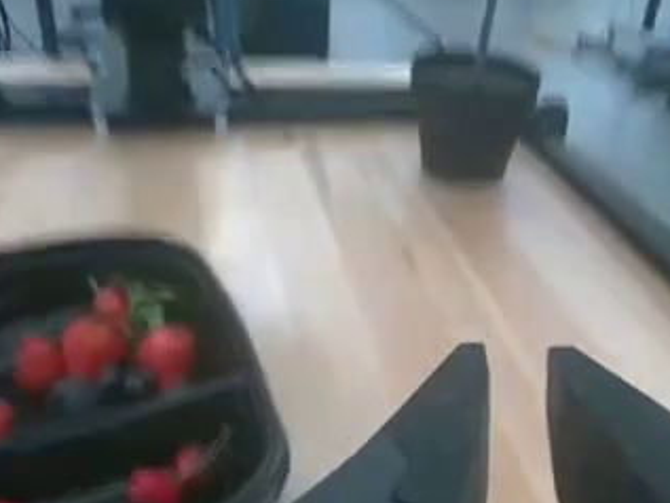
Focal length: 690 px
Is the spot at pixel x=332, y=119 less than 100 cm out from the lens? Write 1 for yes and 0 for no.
1

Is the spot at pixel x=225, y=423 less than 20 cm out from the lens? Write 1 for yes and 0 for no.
0

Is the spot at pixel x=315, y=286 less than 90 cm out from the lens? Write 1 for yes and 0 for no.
1

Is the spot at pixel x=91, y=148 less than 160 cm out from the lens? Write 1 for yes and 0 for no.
1

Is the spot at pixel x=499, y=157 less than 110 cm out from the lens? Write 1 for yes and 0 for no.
1

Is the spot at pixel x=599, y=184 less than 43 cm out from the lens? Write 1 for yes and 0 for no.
0

